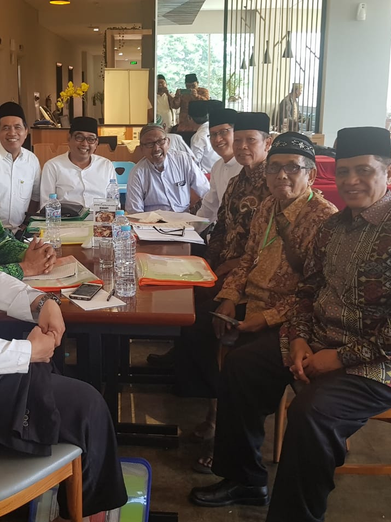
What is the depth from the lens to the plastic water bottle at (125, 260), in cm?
209.6
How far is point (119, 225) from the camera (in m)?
2.479
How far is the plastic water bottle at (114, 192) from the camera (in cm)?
353.7
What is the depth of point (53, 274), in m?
2.139
